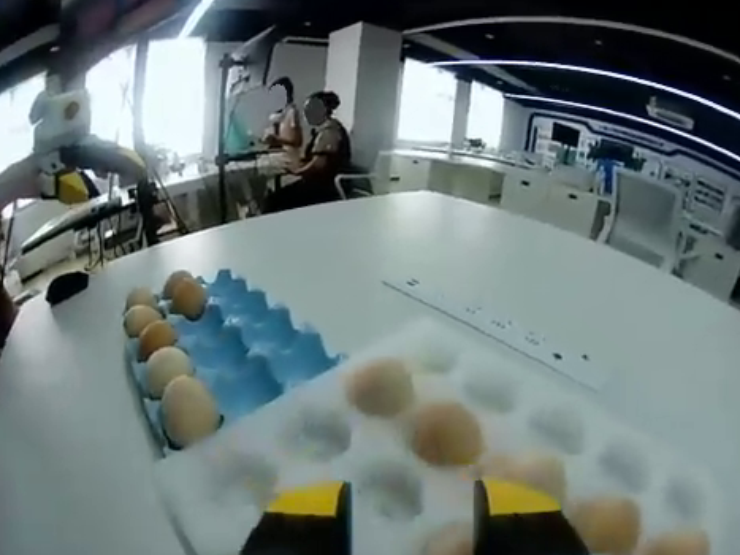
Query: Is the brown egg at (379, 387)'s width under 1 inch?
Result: nope
